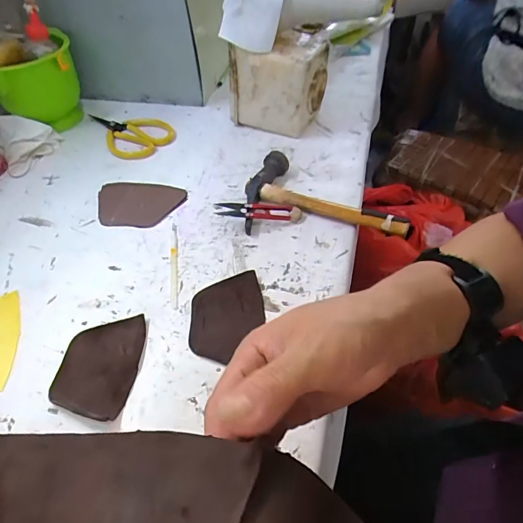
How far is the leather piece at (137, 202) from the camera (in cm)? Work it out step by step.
Edges: (98, 194), (187, 199)
Physical size across the line of sight: about 11.8 cm
Size in the image = sqrt((187 - 98)^2 + (199 - 194)^2) = 89 px
Focal length: about 390 px
Distance = focal length * physical size / size in the image = 390 * 11.8 / 89 = 51.7 cm
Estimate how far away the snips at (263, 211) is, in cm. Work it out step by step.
Edges: (215, 208), (302, 214)
Physical size across the line of sight: about 10.5 cm
Size in the image = sqrt((302 - 215)^2 + (214 - 208)^2) = 87 px
Distance = focal length * physical size / size in the image = 390 * 10.5 / 87 = 47.1 cm
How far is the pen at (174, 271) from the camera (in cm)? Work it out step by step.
Edges: (173, 223), (174, 309)
Physical size across the line of sight: about 9.7 cm
Size in the image = sqrt((174 - 173)^2 + (309 - 223)^2) = 86 px
Distance = focal length * physical size / size in the image = 390 * 9.7 / 86 = 44.0 cm
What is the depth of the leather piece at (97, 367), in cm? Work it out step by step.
Edges: (142, 314), (96, 420)
Physical size across the line of sight: about 10.6 cm
Size in the image = sqrt((142 - 96)^2 + (420 - 314)^2) = 116 px
Distance = focal length * physical size / size in the image = 390 * 10.6 / 116 = 35.6 cm
